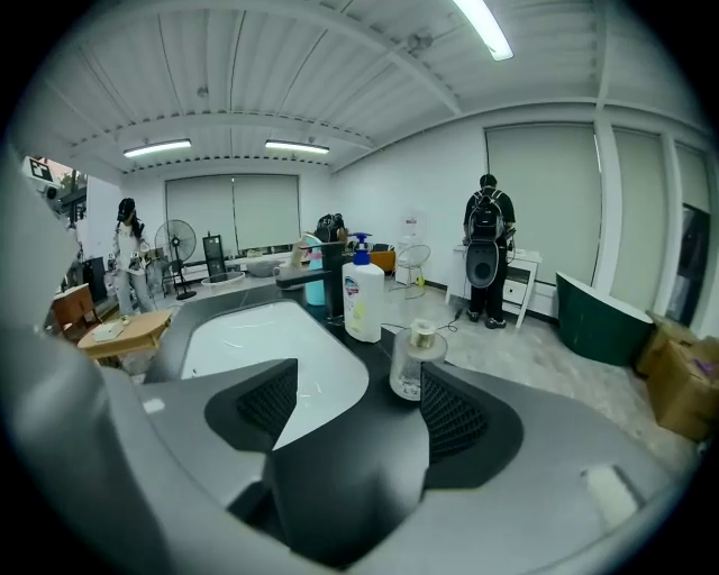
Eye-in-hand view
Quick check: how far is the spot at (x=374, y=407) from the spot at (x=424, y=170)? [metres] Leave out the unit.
3.38
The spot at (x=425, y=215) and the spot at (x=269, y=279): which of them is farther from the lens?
spot at (x=269, y=279)
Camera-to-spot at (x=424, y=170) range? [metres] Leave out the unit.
2.55
